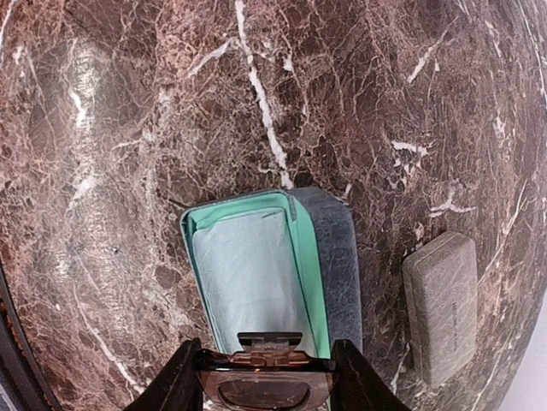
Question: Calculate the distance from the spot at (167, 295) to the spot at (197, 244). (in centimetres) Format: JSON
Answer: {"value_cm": 4.6}

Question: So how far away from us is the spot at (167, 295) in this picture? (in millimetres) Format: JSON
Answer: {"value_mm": 183}

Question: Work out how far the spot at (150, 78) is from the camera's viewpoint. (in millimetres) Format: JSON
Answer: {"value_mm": 158}

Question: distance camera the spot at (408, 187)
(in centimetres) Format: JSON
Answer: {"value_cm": 21.5}

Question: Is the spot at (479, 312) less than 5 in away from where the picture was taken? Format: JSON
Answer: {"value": false}

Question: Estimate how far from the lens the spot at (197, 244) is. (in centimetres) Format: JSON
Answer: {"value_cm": 17.2}

